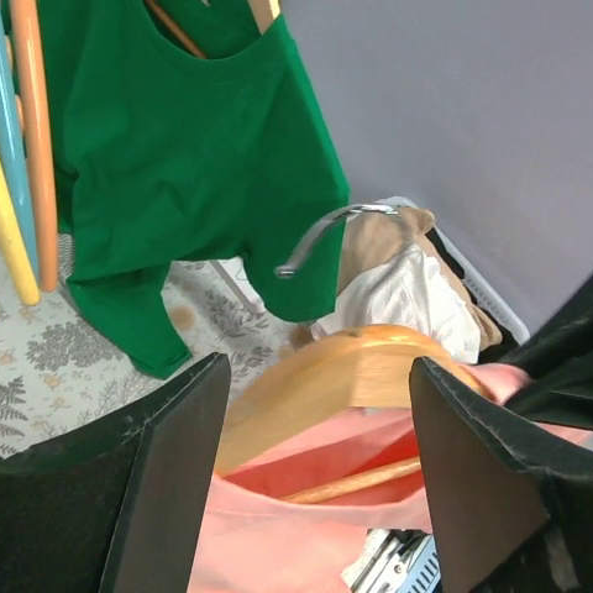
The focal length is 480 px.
<question>Align with the silver metal hook at pixel (335, 219): left or right? Reply in plain English.</question>
<answer>Right, no doubt.</answer>
<question>If the hand keeps moving straight where it points, how far until the fingertips are level with the silver metal hook at pixel (335, 219)? Use cm. Reply in plain English.</question>
<answer>27.6 cm from the fingertips.</answer>
